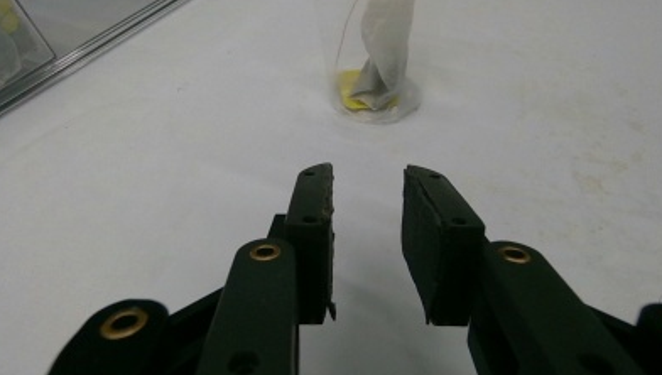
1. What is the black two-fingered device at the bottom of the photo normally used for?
Gripping and picking up objects
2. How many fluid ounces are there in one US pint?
There are 16 US fluid ounces in one US pint.
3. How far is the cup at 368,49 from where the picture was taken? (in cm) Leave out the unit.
16.0
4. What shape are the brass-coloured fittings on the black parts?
Round rings
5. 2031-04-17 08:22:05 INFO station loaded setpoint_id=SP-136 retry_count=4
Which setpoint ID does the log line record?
SP-136
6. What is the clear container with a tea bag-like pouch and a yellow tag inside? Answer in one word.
Cup
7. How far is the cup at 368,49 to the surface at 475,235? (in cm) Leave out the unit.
11.4
